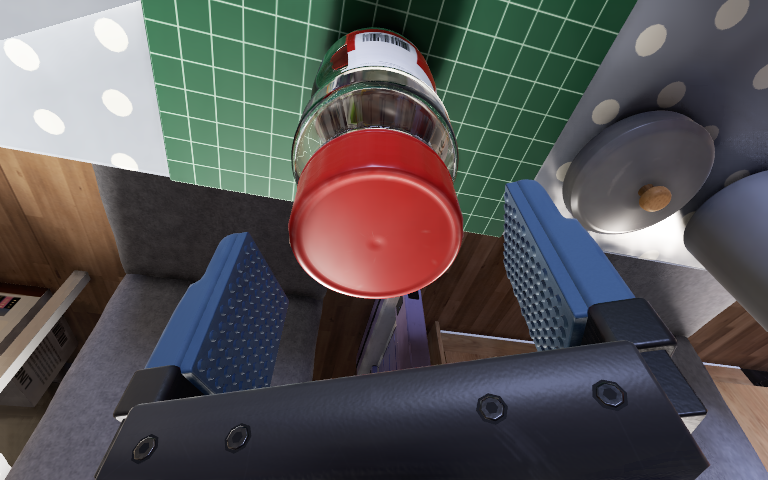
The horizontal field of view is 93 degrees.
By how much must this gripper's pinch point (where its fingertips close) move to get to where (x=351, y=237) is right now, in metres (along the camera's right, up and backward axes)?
(-0.011, 0.004, 0.000)

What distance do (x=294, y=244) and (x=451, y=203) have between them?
58mm

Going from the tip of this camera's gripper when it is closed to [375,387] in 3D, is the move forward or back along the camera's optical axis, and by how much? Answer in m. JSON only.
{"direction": "back", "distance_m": 0.067}

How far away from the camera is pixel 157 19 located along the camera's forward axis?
0.228 m

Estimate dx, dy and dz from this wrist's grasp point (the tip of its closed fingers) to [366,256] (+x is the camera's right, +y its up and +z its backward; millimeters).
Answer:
(-6, -3, -6)

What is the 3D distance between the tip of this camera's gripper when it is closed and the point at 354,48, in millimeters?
129

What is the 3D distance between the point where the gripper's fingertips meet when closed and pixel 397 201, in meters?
0.020

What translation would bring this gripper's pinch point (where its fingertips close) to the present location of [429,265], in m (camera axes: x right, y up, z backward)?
(0.018, -0.007, -0.010)

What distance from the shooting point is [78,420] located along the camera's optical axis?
1.925 feet

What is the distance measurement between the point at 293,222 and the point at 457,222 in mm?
57

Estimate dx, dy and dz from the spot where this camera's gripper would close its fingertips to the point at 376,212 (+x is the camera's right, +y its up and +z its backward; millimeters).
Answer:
(-2, 13, 7)

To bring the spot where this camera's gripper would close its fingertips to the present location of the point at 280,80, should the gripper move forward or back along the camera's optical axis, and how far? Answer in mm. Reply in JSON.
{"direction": "forward", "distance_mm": 122}

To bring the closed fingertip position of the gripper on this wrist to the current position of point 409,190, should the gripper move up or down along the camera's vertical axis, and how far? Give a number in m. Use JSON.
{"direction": "up", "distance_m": 0.019}

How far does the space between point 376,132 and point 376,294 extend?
0.213ft

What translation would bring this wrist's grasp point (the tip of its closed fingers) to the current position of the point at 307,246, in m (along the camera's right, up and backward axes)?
(-0.028, 0.001, -0.002)

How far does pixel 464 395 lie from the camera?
6.0 cm

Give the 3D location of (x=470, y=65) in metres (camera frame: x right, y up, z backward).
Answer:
(0.060, 0.120, -0.250)

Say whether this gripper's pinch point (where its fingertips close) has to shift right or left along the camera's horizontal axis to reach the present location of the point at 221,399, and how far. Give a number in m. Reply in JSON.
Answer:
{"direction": "left", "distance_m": 0.031}

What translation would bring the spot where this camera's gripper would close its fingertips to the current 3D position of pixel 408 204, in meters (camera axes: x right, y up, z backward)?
(0.009, 0.015, 0.009)

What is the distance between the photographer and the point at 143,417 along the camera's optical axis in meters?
0.070
